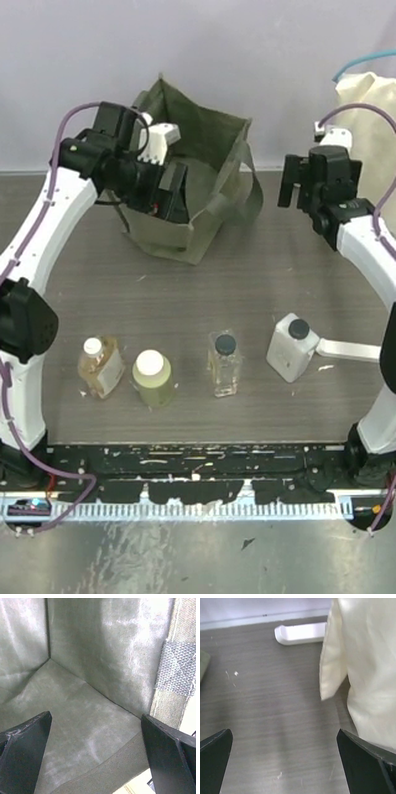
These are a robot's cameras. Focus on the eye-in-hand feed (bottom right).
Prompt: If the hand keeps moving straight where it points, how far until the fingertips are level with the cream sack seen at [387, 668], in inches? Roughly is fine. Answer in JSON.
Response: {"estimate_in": 2}

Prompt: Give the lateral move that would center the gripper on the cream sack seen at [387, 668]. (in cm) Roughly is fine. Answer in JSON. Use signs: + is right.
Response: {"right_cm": 9}

